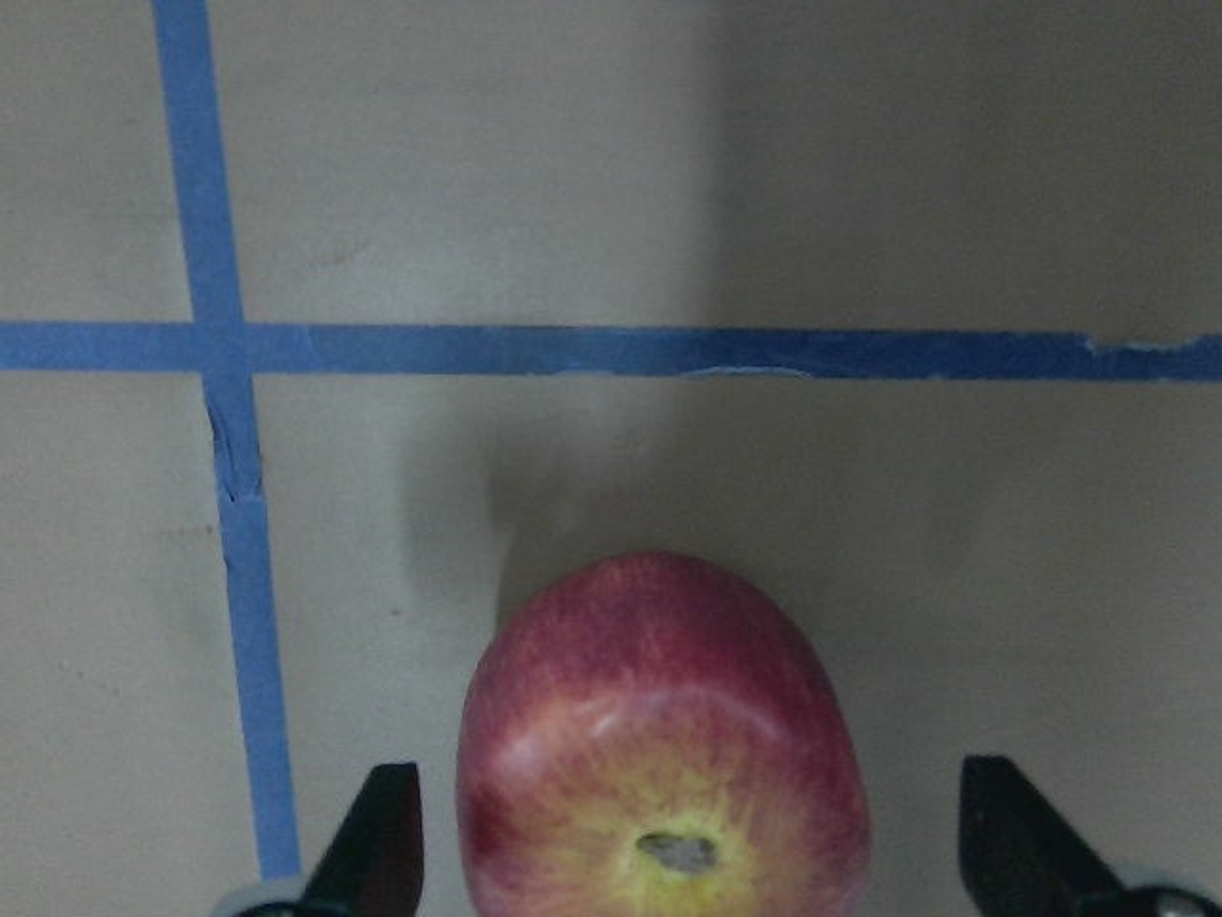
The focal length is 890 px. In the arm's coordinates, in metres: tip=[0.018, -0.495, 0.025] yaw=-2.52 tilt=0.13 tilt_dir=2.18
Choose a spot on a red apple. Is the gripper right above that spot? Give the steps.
Red apple: pixel (659, 765)
Going straight down, the gripper lands at: (684, 779)
Error right in the image ≈ -0.005 m
Error up in the image ≈ 0.017 m
Image right, in the arm's axes = (cos(yaw), sin(yaw)) = (cos(-2.52), sin(-2.52)) = (-0.813, -0.582)
Image up, in the arm's axes = (-sin(yaw), cos(yaw)) = (0.582, -0.813)
Move = error right * image right + error up * image up = -0.005 * (-0.813, -0.582) + 0.017 * (0.582, -0.813) = (0.014, -0.011) m
Goal = tip + move = (0.018, -0.495) + (0.014, -0.011) = (0.032, -0.506) m
Length of the move = sqrt(0.014^2 + (-0.011)^2) = 0.018 m
Lined up (within 0.02 m)? 0.018 < 0.02, so yes
